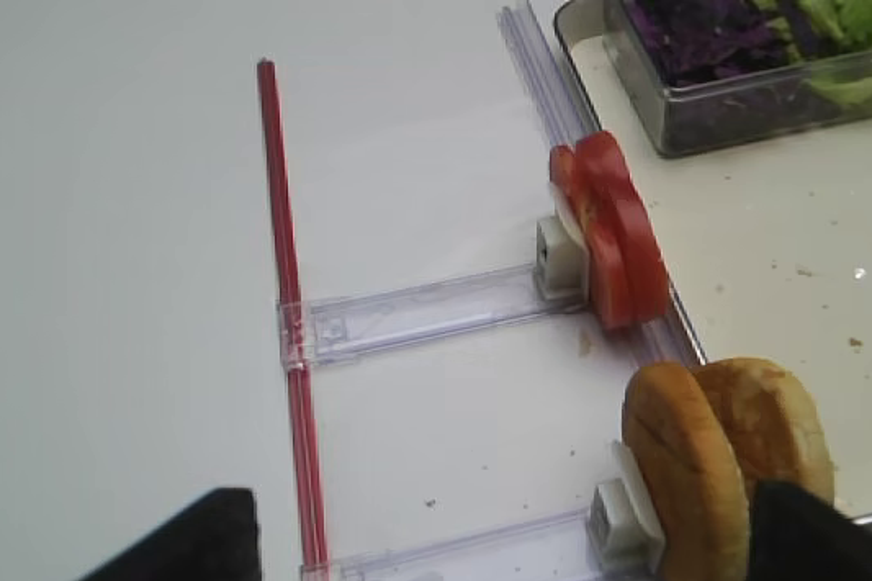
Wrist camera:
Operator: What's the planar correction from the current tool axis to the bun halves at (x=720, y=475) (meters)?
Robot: Right by 0.070 m; down by 0.058 m
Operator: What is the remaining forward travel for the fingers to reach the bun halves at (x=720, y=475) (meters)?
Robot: About 0.119 m
